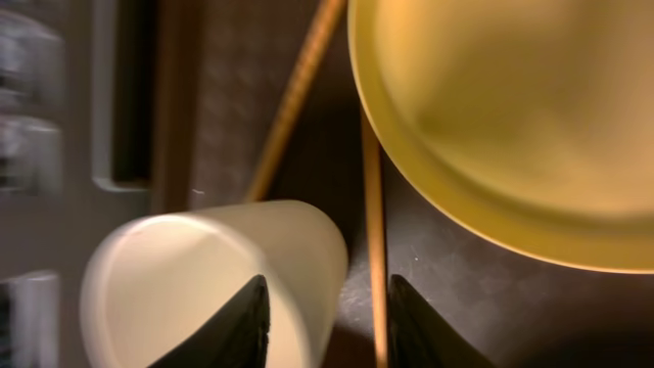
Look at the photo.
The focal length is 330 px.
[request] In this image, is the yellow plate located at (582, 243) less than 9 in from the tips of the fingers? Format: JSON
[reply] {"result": true}
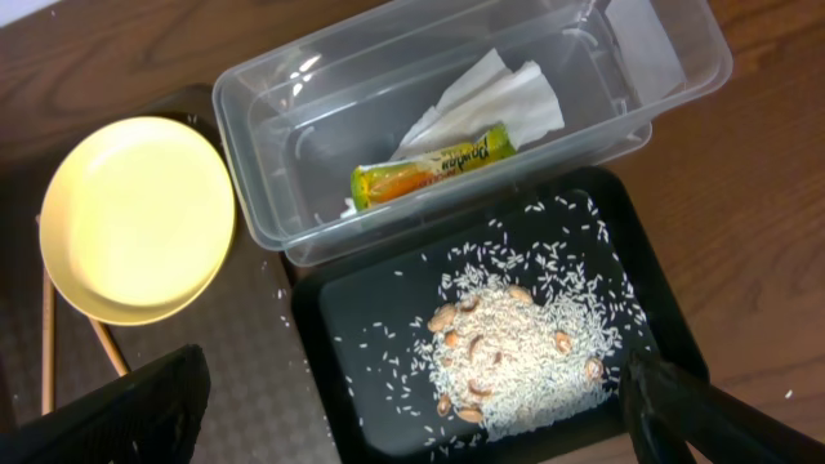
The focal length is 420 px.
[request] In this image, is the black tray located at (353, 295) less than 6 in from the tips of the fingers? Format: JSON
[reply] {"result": false}
